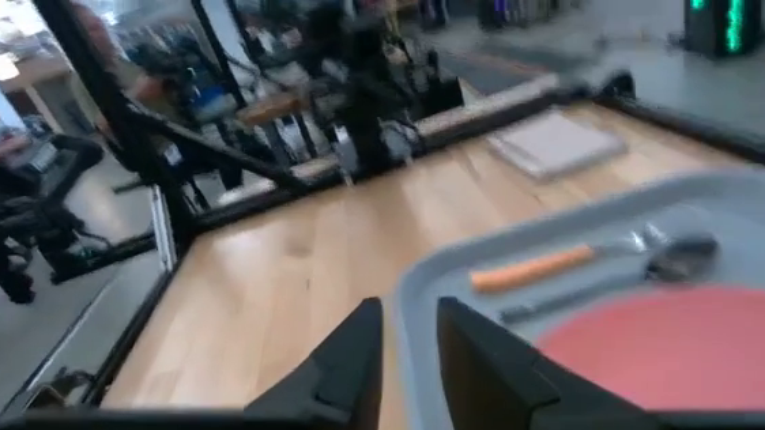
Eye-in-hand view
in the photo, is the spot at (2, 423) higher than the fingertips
no
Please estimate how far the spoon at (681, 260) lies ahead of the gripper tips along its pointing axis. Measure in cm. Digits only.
21.7
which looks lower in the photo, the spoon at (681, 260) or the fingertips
the fingertips
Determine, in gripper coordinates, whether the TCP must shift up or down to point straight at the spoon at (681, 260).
down
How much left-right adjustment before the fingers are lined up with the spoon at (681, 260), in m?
right: 0.227
